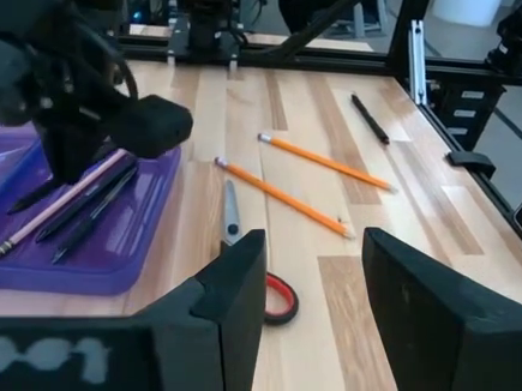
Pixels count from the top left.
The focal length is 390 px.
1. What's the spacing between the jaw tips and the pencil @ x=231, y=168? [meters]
I'd put it at 0.353m.
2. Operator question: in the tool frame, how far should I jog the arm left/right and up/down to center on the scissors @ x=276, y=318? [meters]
You'd move 0.016m left and 0.149m down.
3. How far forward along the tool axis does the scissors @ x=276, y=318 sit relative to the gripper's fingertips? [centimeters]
About 15.0cm along the axis.
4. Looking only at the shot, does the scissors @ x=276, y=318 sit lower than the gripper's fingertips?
Yes.
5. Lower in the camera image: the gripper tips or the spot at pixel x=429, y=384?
The spot at pixel x=429, y=384 is lower in the camera image.
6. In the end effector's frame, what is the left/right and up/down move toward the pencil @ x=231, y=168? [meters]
Shift 0.072m left and 0.088m down.
